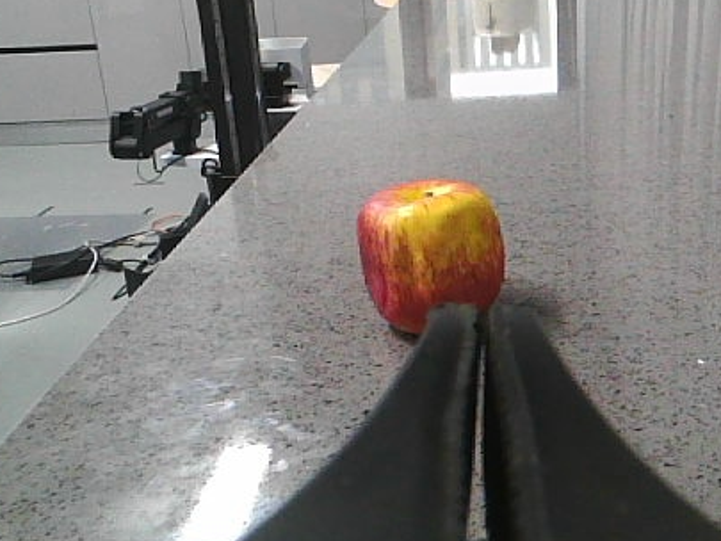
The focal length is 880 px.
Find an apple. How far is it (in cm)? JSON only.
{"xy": [433, 248], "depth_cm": 39.1}
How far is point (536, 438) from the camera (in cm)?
8.5
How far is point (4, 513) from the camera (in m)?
0.31
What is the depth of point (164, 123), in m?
2.31
